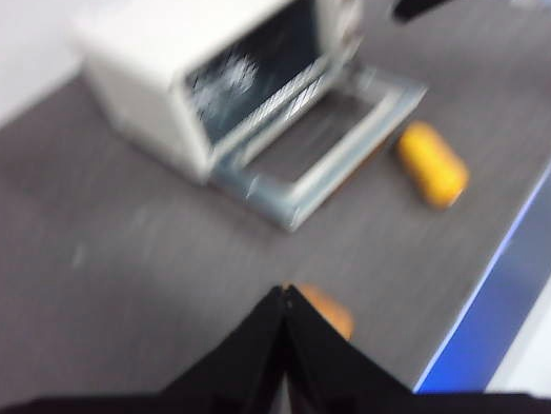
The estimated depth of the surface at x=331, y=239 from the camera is 59 cm.
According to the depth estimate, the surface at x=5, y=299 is 61 cm from the camera.
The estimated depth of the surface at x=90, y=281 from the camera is 61 cm.
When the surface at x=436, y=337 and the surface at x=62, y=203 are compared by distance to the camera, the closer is the surface at x=436, y=337.
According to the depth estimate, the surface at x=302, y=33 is 65 cm from the camera.
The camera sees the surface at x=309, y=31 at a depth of 66 cm.
